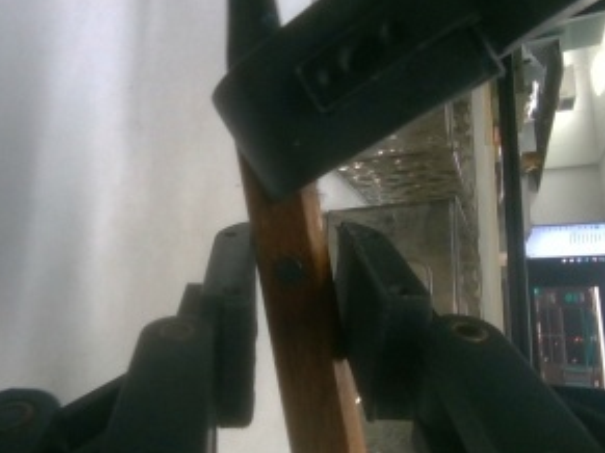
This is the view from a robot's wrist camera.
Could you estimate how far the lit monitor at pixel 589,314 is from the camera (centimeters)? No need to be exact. It's 164 cm away.
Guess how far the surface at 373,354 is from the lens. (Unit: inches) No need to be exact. Looks like 3 in.
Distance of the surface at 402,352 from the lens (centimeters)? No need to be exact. Approximately 7 cm.
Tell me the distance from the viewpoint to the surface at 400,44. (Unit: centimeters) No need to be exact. Maybe 6 cm.
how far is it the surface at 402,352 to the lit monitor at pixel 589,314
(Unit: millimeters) Roughly 1858 mm in a straight line.
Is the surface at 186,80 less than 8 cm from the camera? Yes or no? no
